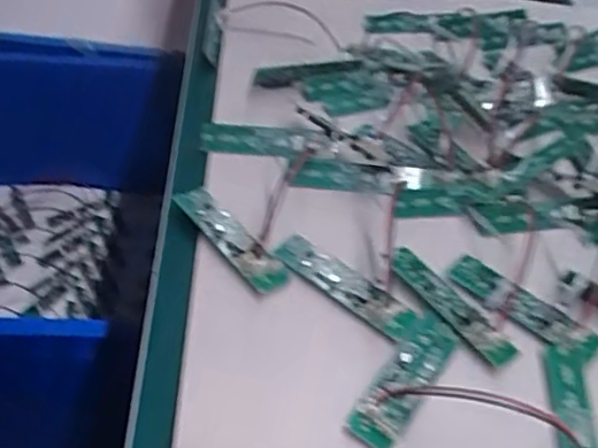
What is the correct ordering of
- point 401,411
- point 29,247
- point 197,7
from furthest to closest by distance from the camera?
point 29,247 > point 197,7 > point 401,411

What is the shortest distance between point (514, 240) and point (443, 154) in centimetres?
7.4

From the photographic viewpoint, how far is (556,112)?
1.555 ft

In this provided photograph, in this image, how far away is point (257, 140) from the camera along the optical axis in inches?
16.47

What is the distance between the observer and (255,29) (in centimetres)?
51.7

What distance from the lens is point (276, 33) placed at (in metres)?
0.50

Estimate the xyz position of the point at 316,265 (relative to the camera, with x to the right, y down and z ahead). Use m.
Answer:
(0.009, 0.022, 0.354)

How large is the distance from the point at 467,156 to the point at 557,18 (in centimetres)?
27.4

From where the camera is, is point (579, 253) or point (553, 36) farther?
point (553, 36)

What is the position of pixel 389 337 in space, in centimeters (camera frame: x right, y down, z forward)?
(4.4, 5.6, 32.8)

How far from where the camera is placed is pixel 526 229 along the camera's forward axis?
39.6cm

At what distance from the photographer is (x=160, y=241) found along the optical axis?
1.199ft

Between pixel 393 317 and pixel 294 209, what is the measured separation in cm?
8.7

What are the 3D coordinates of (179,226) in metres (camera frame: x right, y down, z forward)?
(-0.066, 0.002, 0.368)

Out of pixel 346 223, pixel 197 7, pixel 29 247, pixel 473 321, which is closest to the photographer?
pixel 473 321

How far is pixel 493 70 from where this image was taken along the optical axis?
0.53 metres

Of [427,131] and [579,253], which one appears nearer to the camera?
[579,253]

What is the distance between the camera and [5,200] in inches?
35.15

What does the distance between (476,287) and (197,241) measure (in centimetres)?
15.0

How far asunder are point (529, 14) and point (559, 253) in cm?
28.4

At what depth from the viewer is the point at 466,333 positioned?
330 mm

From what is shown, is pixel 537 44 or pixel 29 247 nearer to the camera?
pixel 537 44
